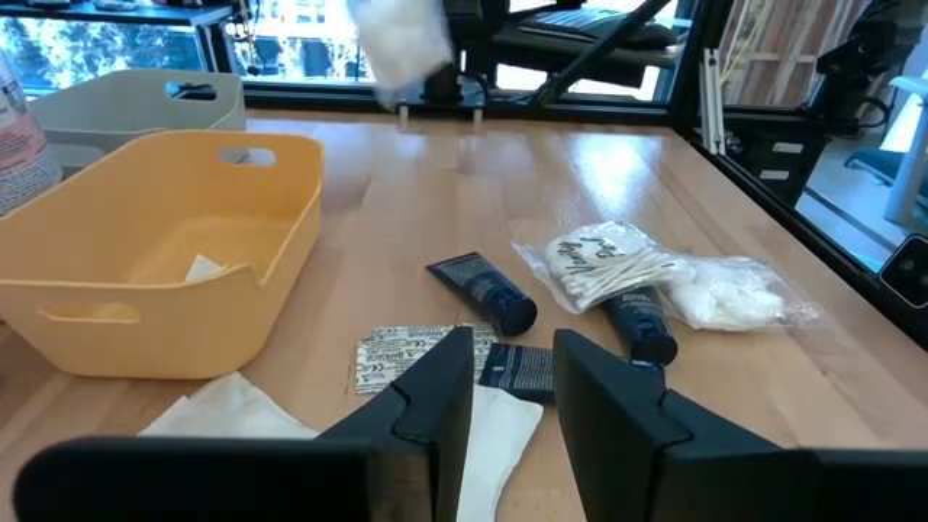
[request] Robot self-check: advance 2.4 in in gripper direction; still short of the white sachet located at [493, 437]?
[reply] Yep
[request] From the camera's perspective on the wrist, up or down to point at the white sachet located at [493, 437]? Reply in plain English.
[reply] Down in the wrist-cam view.
